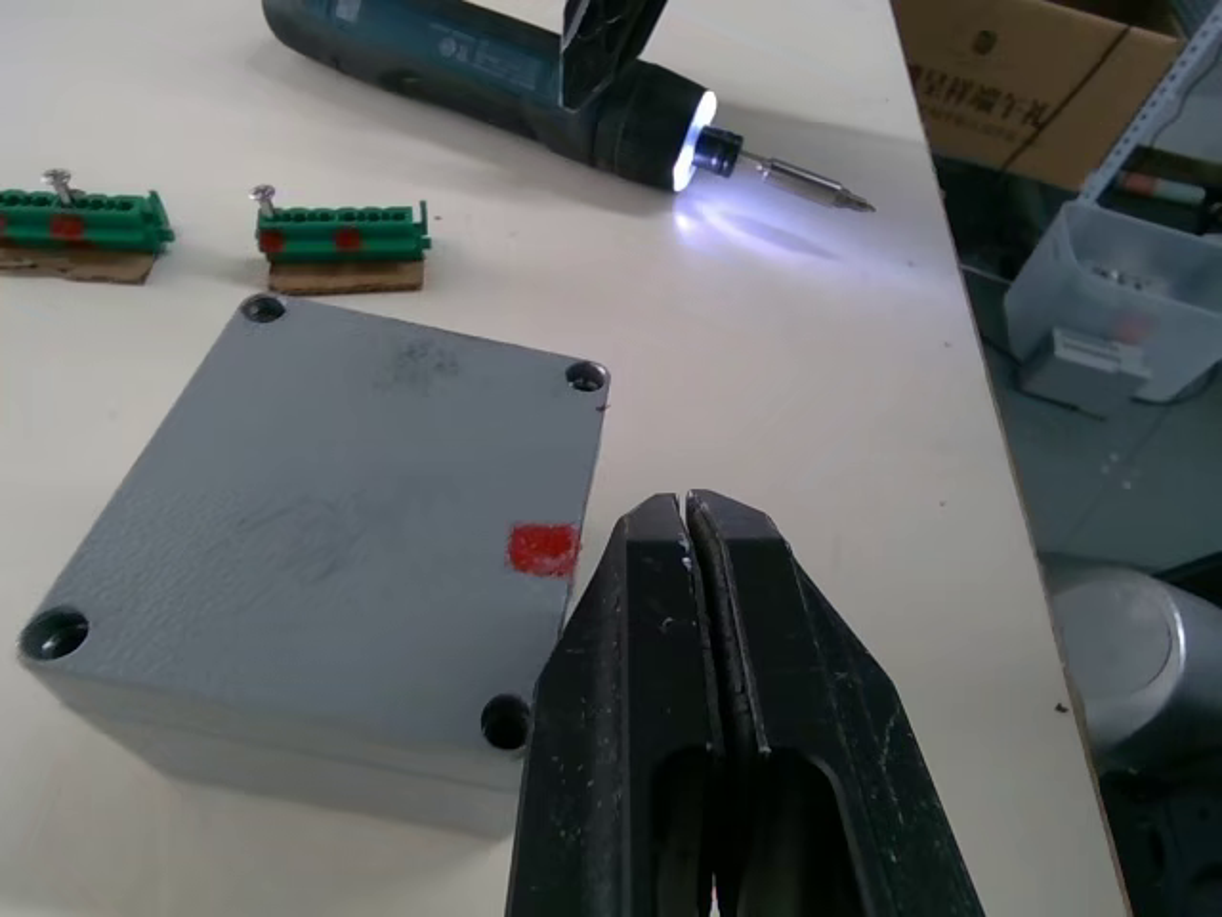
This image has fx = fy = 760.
If this photo were rotated 180 degrees, which side would the green connector block at column 294, row 234 be on, left or right? Right.
To drag the grey box at column 312, row 600 toward the centre of the photo, which way should it be pulled, right or left? Right.
